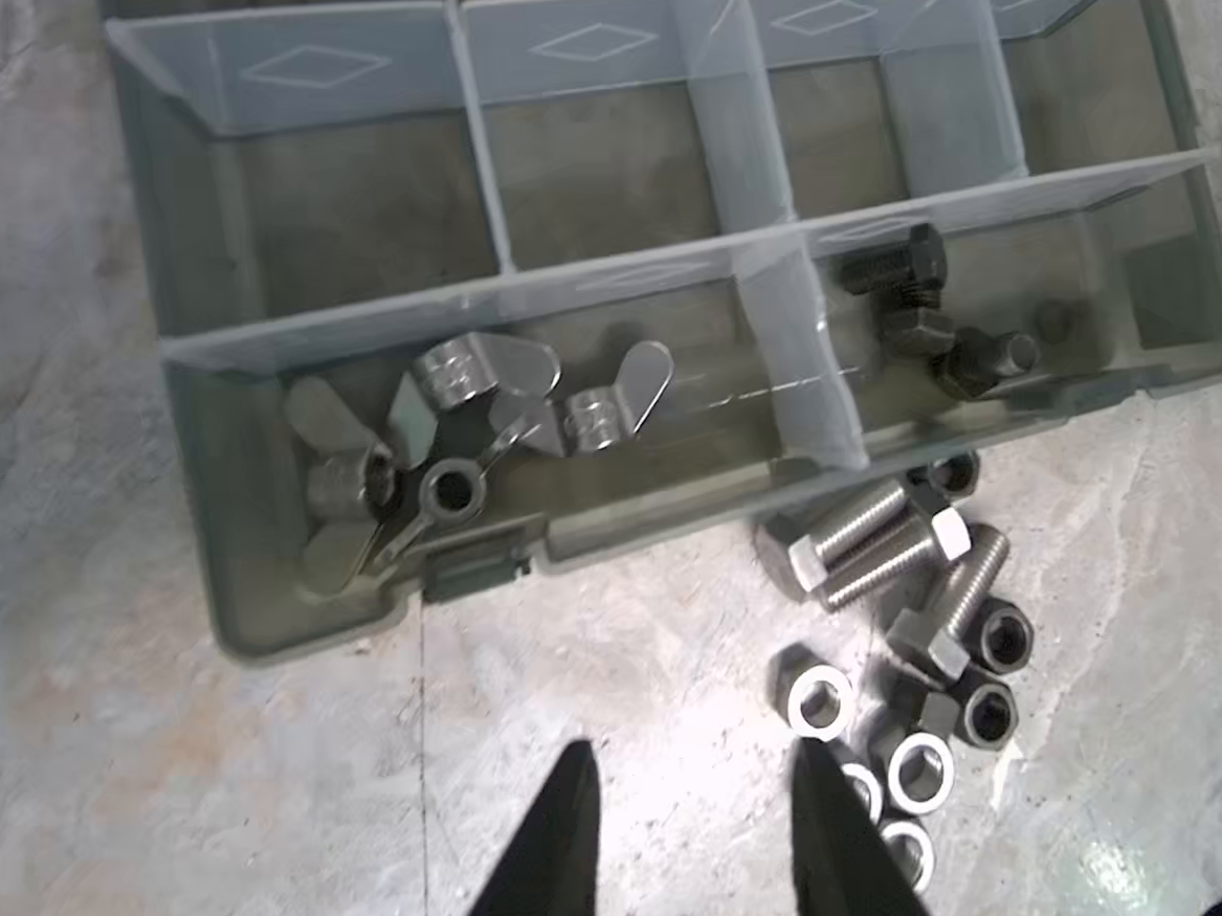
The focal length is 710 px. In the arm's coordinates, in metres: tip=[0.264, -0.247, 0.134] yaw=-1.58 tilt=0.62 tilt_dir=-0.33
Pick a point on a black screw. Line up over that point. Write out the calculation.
Black screw: at (902, 267)
Going straight down, the gripper lands at: (597, 592)
Gap right in the image: about 0.093 m
Gap up in the image: about 0.095 m
Image right, in the arm's axes = (cos(yaw), sin(yaw)) = (cos(-1.58), sin(-1.58)) = (-0.009, -1.000)
Image up, in the arm's axes = (-sin(yaw), cos(yaw)) = (1.000, -0.009)
Move = gap right * image right + gap up * image up = 0.093 * (-0.009, -1.000) + 0.095 * (1.000, -0.009) = (0.094, -0.094) m
Goal = tip + move = (0.264, -0.247) + (0.094, -0.094) = (0.358, -0.341) m
Distance to move = sqrt(0.094^2 + (-0.094)^2) = 0.133 m
Lined up before the move (within 0.02 m)? 0.133 >= 0.02, so no
